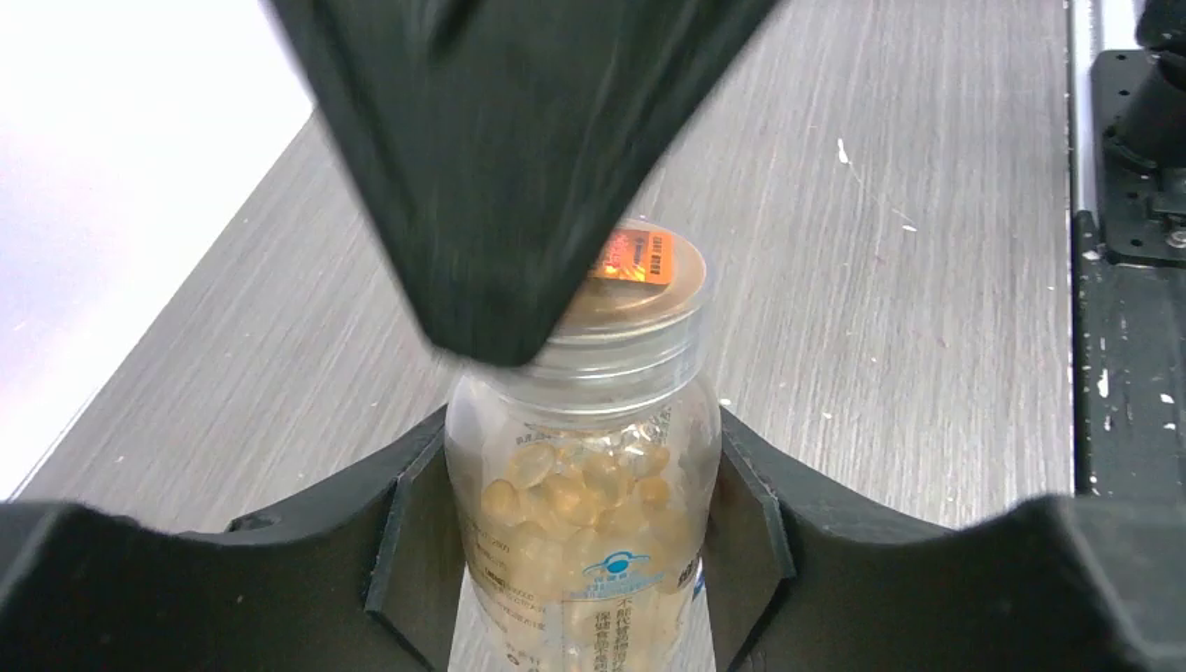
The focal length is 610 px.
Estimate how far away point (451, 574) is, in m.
0.118
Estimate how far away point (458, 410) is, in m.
0.102
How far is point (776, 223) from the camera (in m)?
0.454
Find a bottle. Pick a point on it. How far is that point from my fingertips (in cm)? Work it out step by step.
Where the fingertips would meet: at (579, 412), depth ≈ 14.9 cm
Bottle: at (582, 433), depth ≈ 8.8 cm
Ahead = object depth - fingertip depth = 8.8 - 14.9 = -6.1 cm
Right of the fingertips ≈ 0.2 cm
Down from the fingertips ≈ -0.4 cm
Distance = √(ahead² + right² + down²) = √((-6.1)² + 0.2² + (-0.4)²) = 6.1 cm
